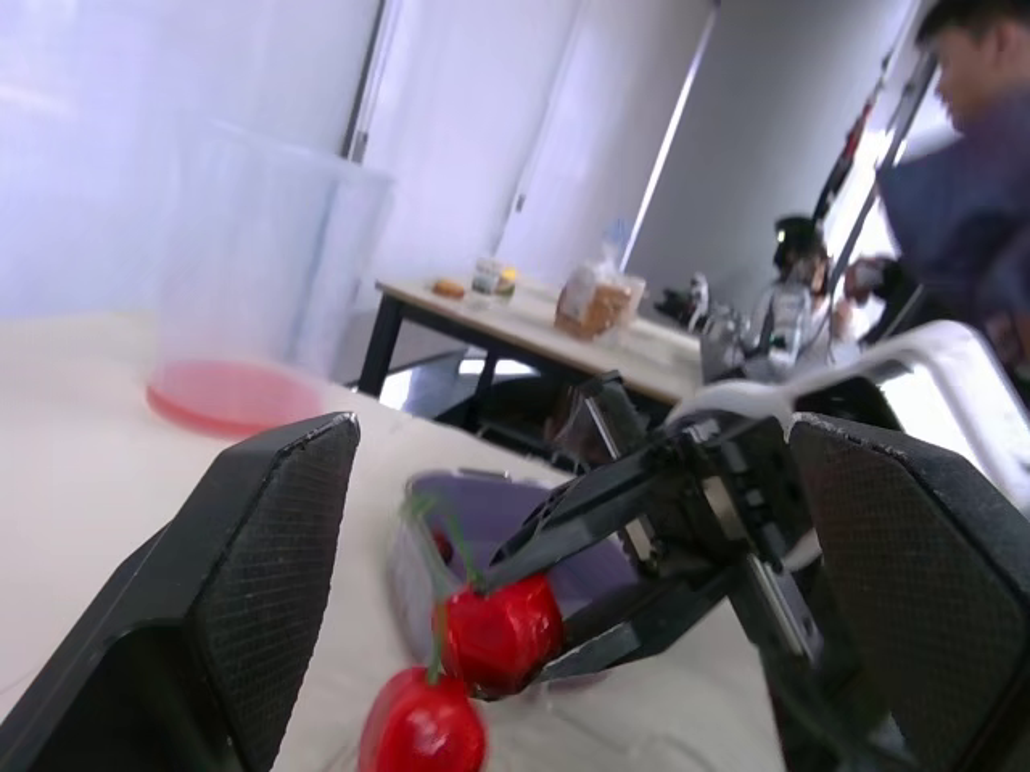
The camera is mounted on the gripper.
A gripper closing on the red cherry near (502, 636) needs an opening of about 24 mm.
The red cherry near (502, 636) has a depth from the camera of 122 mm.
